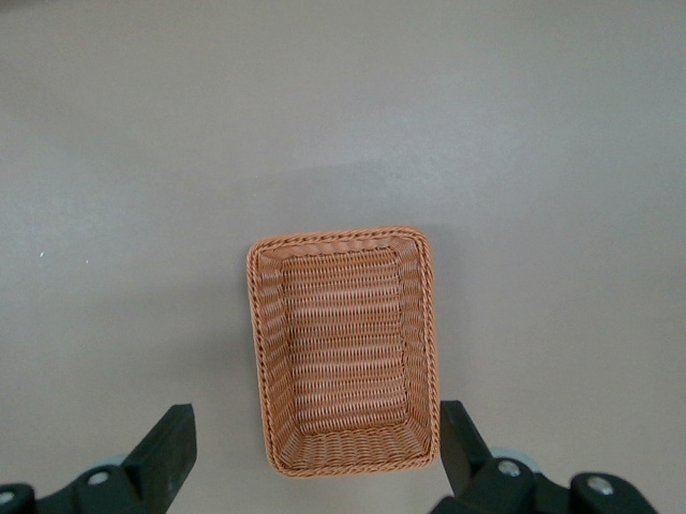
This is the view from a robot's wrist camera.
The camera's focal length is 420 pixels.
What lateral offset separates the basket at (341, 300) from the gripper's fingertips?
Right by 9 millimetres.
How far does the TCP still need to travel forward to reach the level of the basket at (341, 300)?
1. 441 millimetres 2. 297 millimetres
1. 441 millimetres
